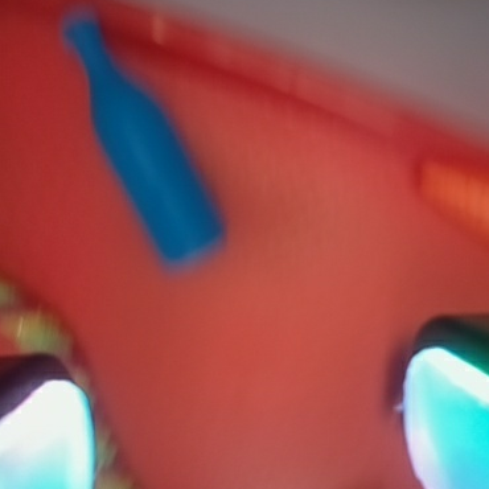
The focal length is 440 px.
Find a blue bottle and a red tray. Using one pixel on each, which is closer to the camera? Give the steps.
Blue bottle: pixel (144, 150), depth ~ 17.1 cm
Red tray: pixel (243, 369), depth ~ 21.0 cm
Comparison: 17.1 < 21.0
Answer: blue bottle
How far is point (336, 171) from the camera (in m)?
0.198
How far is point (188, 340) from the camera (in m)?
0.207
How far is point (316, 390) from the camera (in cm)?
21.4
